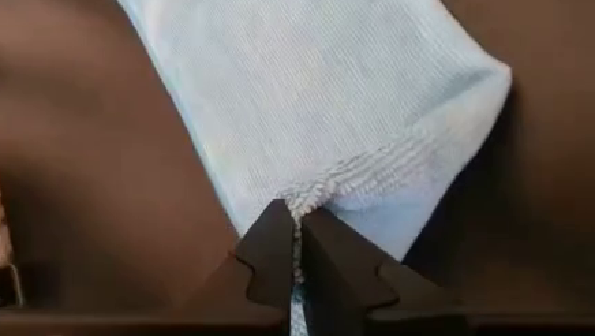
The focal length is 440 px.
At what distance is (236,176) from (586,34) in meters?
0.164

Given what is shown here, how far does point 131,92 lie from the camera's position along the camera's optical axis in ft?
0.986

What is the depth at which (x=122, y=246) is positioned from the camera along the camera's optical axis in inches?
12.06

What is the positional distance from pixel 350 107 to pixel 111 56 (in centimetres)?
20.3

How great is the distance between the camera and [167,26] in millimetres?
271

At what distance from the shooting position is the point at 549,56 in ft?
0.575

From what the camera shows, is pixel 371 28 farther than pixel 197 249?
No

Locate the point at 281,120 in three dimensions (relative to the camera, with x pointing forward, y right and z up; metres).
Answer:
(0.225, -0.009, 0.024)

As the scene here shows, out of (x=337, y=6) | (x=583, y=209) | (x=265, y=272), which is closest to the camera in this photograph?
(x=265, y=272)

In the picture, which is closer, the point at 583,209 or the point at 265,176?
the point at 583,209

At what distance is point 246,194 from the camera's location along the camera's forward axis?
9.28 inches

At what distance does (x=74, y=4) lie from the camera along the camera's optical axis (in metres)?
0.340

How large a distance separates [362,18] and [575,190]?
10.9 centimetres

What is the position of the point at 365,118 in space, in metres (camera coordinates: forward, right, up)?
(0.201, 0.029, 0.022)

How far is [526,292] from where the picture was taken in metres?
0.181

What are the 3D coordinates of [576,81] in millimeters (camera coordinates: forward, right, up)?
(172, 102, 32)

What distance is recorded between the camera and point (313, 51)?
8.55 inches

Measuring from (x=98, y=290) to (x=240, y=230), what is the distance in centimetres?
15.5

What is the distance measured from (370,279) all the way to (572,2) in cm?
15.9

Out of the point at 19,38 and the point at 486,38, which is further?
the point at 19,38

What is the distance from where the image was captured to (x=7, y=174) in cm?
39.3

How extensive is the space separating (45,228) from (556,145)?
366 mm

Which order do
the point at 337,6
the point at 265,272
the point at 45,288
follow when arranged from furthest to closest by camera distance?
the point at 45,288, the point at 337,6, the point at 265,272
